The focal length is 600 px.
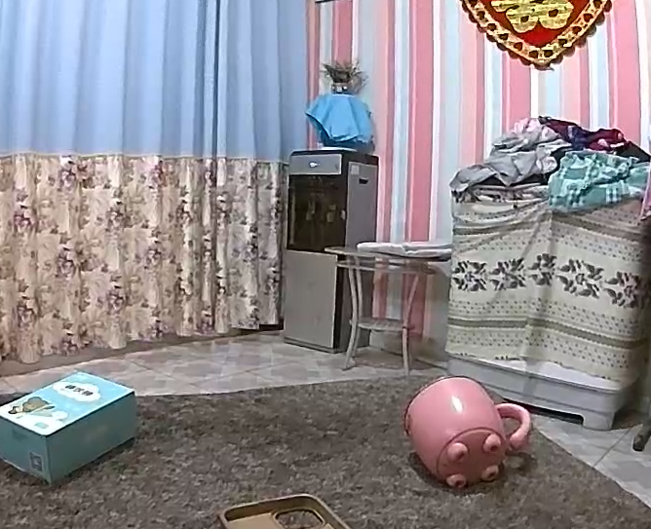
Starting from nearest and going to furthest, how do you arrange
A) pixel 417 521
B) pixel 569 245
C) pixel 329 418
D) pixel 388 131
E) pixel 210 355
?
pixel 417 521 < pixel 329 418 < pixel 569 245 < pixel 210 355 < pixel 388 131

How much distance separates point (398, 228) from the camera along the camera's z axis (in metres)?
3.184

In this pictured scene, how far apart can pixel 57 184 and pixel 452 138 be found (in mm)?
1886

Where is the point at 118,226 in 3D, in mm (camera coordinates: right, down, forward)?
(-969, -202, 2737)

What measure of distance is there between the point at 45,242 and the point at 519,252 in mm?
1991

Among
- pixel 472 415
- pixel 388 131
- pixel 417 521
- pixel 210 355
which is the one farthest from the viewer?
pixel 388 131

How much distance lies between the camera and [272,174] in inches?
131.05

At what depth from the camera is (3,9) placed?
2179mm

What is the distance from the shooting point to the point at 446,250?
8.687 ft

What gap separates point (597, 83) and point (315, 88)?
1640mm

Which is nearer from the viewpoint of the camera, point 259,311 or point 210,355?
point 210,355

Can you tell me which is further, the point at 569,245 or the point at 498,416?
the point at 569,245

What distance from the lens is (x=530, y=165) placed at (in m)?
2.196

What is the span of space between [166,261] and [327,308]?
33.58 inches

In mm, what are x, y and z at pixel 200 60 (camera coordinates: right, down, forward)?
(-616, -1068, 2942)

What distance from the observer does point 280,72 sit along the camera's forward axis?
131.43 inches

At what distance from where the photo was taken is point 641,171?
1980 mm

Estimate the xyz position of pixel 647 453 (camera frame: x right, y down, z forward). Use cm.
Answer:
(114.0, 60.2, 181.2)

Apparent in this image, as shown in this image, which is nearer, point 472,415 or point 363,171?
point 472,415

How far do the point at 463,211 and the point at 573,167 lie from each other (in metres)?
0.493

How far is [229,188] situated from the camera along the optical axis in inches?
123.39

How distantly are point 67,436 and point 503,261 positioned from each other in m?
2.052

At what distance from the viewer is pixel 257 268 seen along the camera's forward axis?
331.0cm
